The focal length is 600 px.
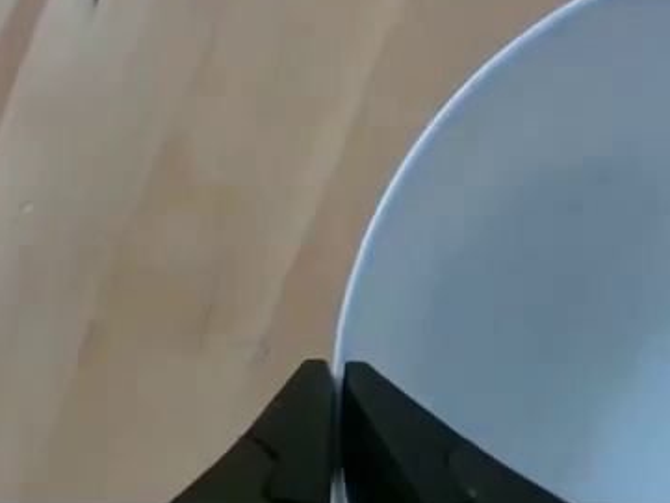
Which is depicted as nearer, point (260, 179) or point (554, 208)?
point (554, 208)

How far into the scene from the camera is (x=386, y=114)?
16.2 centimetres

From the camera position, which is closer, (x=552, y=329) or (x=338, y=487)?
(x=338, y=487)

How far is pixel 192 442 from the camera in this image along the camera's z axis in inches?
6.23

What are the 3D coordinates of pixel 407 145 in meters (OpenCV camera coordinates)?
(0.019, -0.028, 0.162)

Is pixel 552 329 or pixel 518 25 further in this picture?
pixel 518 25

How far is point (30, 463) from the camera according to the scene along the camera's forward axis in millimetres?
157

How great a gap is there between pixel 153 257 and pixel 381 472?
10.4 centimetres

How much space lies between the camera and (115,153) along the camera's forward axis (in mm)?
159

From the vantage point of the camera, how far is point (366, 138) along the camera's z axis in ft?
0.529

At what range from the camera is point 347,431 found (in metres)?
0.087

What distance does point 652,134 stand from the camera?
0.123 meters

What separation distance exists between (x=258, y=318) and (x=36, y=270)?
0.062m

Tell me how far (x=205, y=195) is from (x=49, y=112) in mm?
48

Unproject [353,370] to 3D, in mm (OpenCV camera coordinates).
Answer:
(3, 20, 99)

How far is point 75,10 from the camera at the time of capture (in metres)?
0.160

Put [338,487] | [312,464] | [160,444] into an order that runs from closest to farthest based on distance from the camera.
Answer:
[312,464] < [338,487] < [160,444]

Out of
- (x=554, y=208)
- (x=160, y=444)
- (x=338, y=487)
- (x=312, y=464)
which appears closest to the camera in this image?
(x=312, y=464)

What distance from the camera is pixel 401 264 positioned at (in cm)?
11.1

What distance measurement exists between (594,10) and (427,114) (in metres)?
0.056

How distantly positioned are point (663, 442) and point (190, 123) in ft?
0.449

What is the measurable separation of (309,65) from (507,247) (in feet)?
0.245

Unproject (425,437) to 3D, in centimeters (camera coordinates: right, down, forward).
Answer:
(1.1, 2.3, 7.5)
